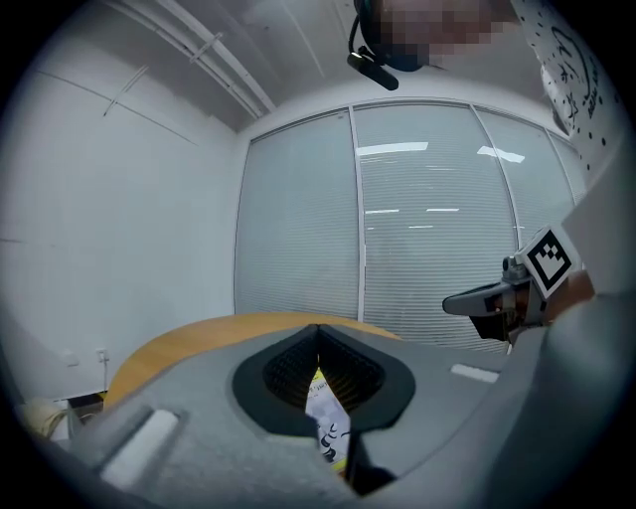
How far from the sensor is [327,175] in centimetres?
106.9

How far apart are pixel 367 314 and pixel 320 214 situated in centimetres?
74.2

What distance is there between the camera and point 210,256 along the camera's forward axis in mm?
1233

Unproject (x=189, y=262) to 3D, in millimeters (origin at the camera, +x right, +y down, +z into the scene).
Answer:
(-1102, 93, 1051)

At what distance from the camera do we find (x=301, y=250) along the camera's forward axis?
107.4 cm

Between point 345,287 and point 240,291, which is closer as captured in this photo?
point 345,287

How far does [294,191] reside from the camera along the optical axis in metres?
1.153

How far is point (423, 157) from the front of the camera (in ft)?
2.713

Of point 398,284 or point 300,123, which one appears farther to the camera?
point 300,123

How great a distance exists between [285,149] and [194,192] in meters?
0.948

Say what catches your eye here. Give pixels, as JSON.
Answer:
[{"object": "slatted glass wall", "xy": [428, 229]}]

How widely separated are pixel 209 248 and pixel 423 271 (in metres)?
1.718

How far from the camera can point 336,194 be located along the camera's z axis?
1.027 metres

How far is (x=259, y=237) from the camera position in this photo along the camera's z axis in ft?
4.009

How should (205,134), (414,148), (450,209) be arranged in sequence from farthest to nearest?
(205,134)
(414,148)
(450,209)

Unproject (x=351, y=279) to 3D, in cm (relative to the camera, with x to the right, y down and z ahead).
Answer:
(20.8, 17.6, 93.0)

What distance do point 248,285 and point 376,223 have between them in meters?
1.117

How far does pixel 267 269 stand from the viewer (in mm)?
1158
